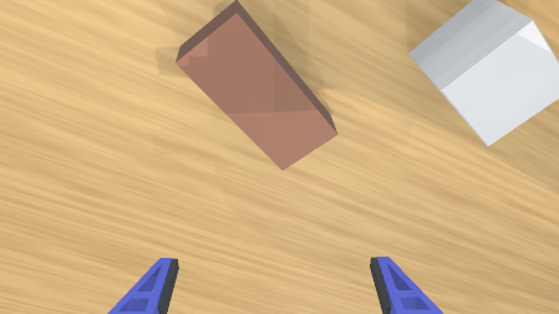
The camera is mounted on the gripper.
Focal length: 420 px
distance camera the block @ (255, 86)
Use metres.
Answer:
Close to 0.23 m.
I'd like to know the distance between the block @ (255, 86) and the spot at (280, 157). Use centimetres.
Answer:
Approximately 5 cm.
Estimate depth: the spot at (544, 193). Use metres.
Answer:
Looks like 0.33 m.
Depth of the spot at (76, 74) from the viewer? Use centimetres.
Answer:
Roughly 24 cm.
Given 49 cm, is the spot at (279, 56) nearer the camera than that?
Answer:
yes
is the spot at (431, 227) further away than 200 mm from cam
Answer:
yes
